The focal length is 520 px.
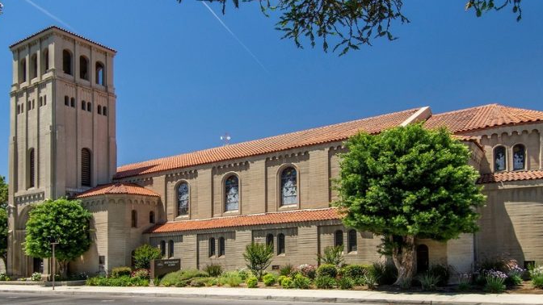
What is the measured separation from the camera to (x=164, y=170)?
45.2 m

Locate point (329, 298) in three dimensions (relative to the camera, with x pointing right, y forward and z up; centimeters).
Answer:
(255, 2382, -655)

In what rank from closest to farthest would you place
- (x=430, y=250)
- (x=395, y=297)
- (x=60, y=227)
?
1. (x=395, y=297)
2. (x=430, y=250)
3. (x=60, y=227)

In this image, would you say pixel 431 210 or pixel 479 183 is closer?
pixel 431 210

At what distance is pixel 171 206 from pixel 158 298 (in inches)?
676

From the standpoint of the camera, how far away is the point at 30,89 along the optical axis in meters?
46.0

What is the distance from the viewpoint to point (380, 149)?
26664 millimetres

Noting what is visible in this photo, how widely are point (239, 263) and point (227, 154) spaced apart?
9.14 metres

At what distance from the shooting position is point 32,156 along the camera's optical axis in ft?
152

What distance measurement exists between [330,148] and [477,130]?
369 inches

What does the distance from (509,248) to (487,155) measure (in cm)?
567

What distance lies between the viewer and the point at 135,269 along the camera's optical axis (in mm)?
39902

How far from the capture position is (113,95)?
49825 millimetres

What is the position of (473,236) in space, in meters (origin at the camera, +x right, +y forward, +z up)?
(11.32, 30.20, -4.70)

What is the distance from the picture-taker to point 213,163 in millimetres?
42029

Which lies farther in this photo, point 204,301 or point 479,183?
point 479,183

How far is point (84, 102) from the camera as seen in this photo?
46.8 m

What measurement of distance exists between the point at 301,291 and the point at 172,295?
23.7ft

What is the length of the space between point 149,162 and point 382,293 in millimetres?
31804

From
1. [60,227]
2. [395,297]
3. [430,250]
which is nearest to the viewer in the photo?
[395,297]

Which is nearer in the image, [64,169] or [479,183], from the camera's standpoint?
[479,183]

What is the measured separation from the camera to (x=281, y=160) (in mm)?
38662

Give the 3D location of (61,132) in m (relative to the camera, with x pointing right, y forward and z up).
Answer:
(-18.27, 43.98, 1.71)
